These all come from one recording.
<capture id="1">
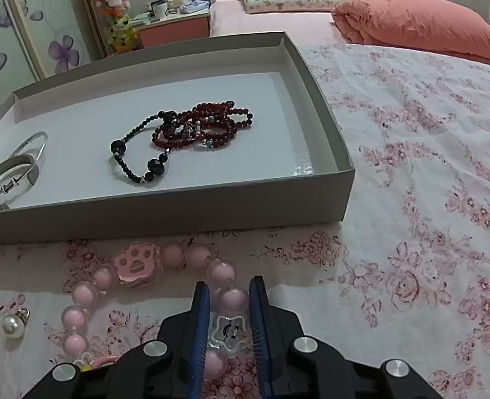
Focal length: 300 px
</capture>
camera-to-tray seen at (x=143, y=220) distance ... 13.8 centimetres
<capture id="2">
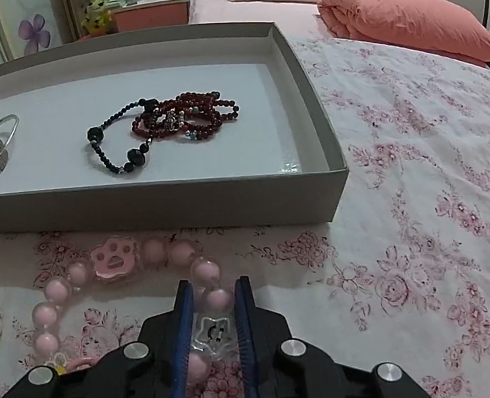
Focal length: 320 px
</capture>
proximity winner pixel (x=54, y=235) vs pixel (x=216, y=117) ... Pixel (x=54, y=235)
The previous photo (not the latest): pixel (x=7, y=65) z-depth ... 97.6 centimetres
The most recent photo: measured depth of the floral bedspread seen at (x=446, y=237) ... 14.8 centimetres
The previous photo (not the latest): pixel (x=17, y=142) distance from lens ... 24.7 centimetres
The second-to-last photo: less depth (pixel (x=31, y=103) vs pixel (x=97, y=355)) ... Pixel (x=97, y=355)
